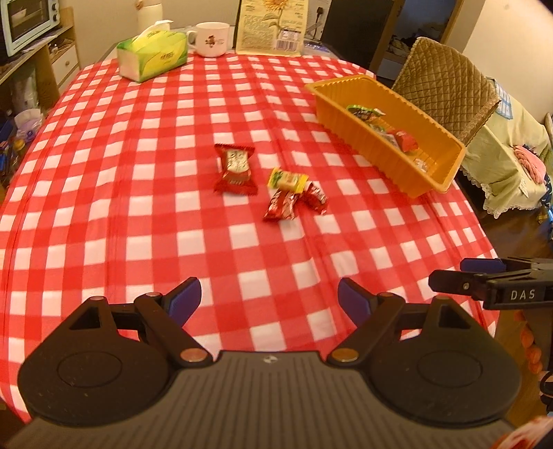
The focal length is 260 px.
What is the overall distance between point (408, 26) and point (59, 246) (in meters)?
4.468

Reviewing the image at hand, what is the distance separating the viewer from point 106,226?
0.248m

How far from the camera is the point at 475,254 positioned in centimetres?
32.3

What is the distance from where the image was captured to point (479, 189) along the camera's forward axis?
5.015ft

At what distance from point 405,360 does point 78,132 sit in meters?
0.486

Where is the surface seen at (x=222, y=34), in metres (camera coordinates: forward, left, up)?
(0.494, 0.114, 0.442)

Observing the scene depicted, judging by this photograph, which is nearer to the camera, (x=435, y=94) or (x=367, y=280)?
(x=367, y=280)

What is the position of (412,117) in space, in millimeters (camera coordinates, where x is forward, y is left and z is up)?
(437, -289, 204)

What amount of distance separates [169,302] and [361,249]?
24.0cm

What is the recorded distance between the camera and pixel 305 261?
268 millimetres

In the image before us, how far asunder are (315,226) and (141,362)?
258 mm

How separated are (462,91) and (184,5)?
1.270m

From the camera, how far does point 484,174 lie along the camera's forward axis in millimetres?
1394

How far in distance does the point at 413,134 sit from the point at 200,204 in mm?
435

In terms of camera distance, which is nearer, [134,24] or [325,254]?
[325,254]

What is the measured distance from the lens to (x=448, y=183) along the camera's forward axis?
301 mm

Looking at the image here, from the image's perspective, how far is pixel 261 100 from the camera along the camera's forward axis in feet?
1.430

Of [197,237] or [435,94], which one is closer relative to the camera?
[197,237]

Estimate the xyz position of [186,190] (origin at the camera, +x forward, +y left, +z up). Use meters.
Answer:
(0.296, 0.100, 0.033)

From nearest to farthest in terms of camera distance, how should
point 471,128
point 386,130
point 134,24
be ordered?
point 386,130
point 471,128
point 134,24

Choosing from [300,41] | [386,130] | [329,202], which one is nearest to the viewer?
[329,202]

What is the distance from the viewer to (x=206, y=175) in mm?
315

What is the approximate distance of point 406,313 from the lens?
0.271ft
